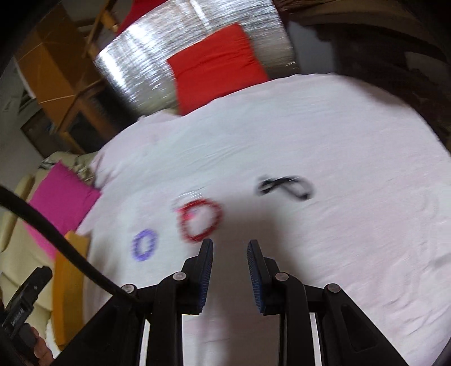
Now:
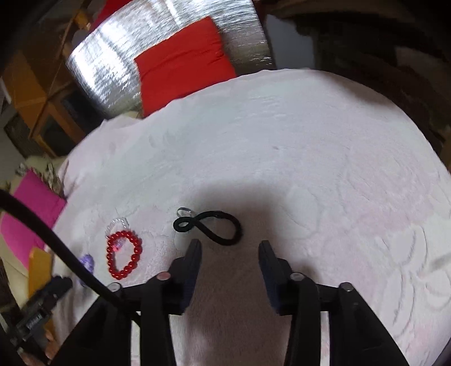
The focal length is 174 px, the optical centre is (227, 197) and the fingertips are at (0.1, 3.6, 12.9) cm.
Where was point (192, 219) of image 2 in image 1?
[273, 182]
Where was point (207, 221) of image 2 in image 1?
[287, 184]
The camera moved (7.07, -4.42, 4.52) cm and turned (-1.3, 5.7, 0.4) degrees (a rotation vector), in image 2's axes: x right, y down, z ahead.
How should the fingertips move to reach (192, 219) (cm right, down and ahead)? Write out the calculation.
Match in image 1: (273, 182)
Lens distortion: small
Corrected for the turn = (273, 182) rotated by (1.3, -5.7, -0.4) degrees = (255, 178)
Shift in x = 255 - 192 = 63 px
Pixels from centre = 255 - 227 = 28 px
Depth = (focal length * move right - pixels from centre * move ahead) / shift = (174 * 7.07 - 28 * 4.52) / 63 = (1230.18 - 126.56) / 63 = 1103.62 / 63 = 17.5 cm
Right of the camera ≈ -3.7 cm
Down from the camera ≈ 2.2 cm
From the fingertips = (right, down, depth) - fingertips = (-3.7, 2.2, 17.5) - (0.1, 3.6, 12.9) = (-3.8, -1.4, 4.6) cm
Is that point where the fingertips would close? no
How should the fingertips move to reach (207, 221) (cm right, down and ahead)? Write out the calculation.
Match in image 1: (287, 184)
Lens distortion: small
Corrected for the turn = (287, 184) rotated by (1.3, -5.7, -0.4) degrees = (268, 180)
Shift in x = 268 - 207 = 61 px
Pixels from centre = 268 - 227 = 41 px
Depth = (focal length * move right - pixels from centre * move ahead) / shift = (174 * 7.07 - 41 * 4.52) / 61 = (1230.18 - 185.32) / 61 = 1044.86 / 61 = 17.1 cm
Right of the camera = (x - centre x) * depth / focal length = (207 - 227) * 17.1 / 174 = -2.0 cm
Down from the camera = (y - centre y) * depth / focal length = (221 - 197) * 17.1 / 174 = 2.4 cm
From the fingertips = (right, down, depth) - fingertips = (-2.0, 2.4, 17.1) - (0.1, 3.6, 12.9) = (-2.1, -1.2, 4.2) cm
Is that point where the fingertips would close? no
